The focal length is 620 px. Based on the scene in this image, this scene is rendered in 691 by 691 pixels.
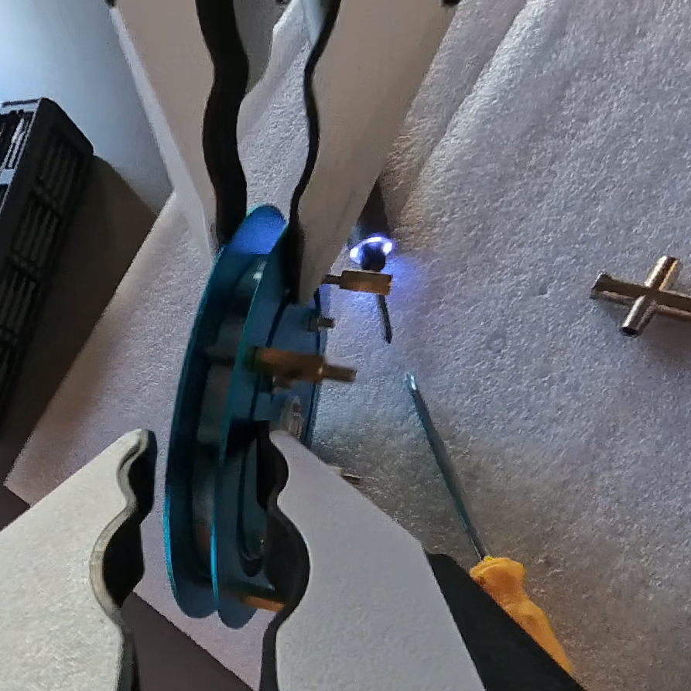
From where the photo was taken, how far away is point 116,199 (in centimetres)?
33.1

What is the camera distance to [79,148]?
334mm

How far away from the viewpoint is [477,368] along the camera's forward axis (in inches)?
9.54

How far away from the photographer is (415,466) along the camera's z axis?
23.2 centimetres

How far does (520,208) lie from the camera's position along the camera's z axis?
0.265 m

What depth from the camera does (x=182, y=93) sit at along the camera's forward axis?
142mm

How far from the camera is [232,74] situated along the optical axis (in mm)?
145
